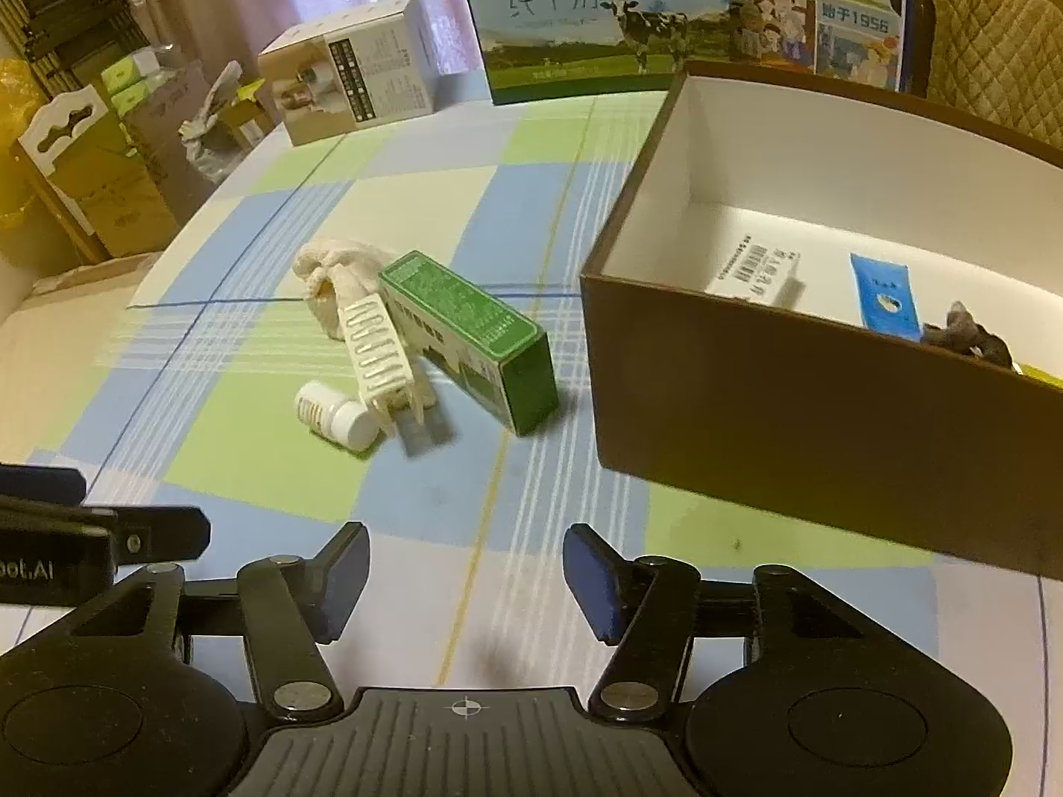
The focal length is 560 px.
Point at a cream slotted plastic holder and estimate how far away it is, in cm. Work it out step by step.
Position in the image: (382, 365)
Opposite edges: (354, 372), (407, 357)
Span in pixels = √((407 - 354)² + (372 - 357)²) = 55 px
Actual span ≈ 2.9 cm
Depth = focal length · actual span / span in pixels = 560 · 2.9 / 55 = 29.5 cm
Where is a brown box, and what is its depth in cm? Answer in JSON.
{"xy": [800, 412], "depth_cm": 17.2}
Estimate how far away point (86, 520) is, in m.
0.12
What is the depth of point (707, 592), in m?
0.08
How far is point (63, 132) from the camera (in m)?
1.08
